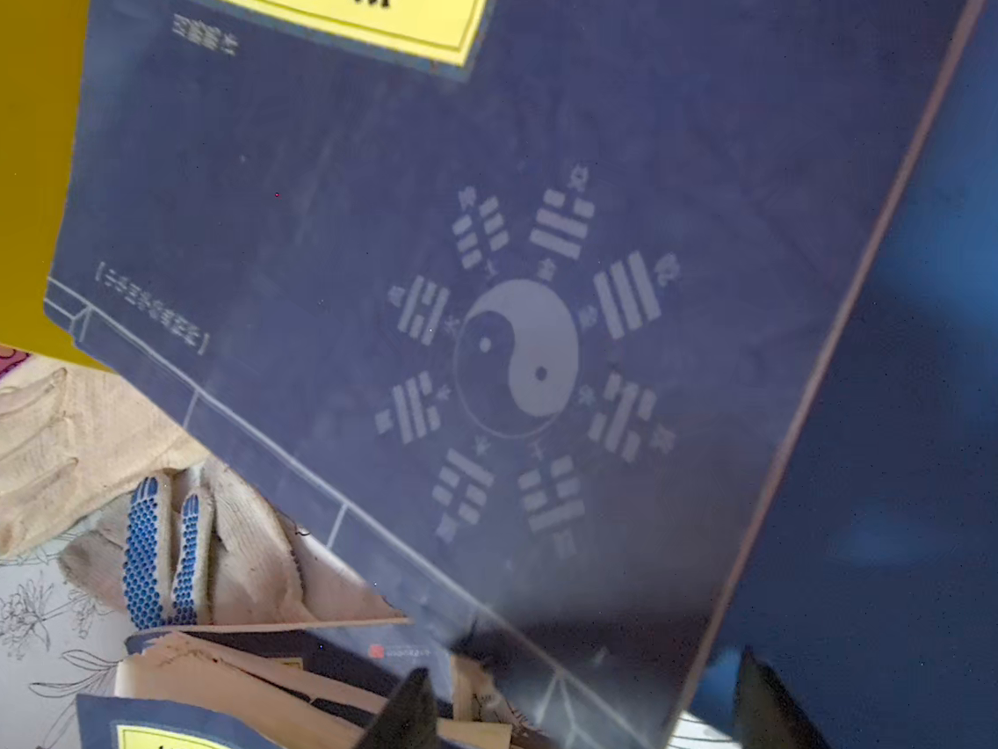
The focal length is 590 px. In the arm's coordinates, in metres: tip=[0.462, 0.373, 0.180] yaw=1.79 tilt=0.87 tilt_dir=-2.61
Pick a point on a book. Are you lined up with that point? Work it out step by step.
Book: at (502, 122)
Going straight down, the gripper lands at: (576, 702)
Gap right in the picture ≈ -0.003 m
Gap up in the picture ≈ 0.088 m
Picture right, in the arm's axes = (cos(yaw), sin(yaw)) = (cos(1.79), sin(1.79)) = (-0.217, 0.976)
Picture up, in the arm's axes = (-sin(yaw), cos(yaw)) = (-0.976, -0.217)
Move = gap right × picture right + gap up × picture up = -0.003 × (-0.217, 0.976) + 0.088 × (-0.976, -0.217) = (-0.085, -0.022) m
Goal = tip + move = (0.462, 0.373) + (-0.085, -0.022) = (0.377, 0.351) m
Length of the move = √((-0.085)² + (-0.022)²) = 0.088 m
Lined up (within 0.02 m)? 0.088 ≥ 0.02, so no
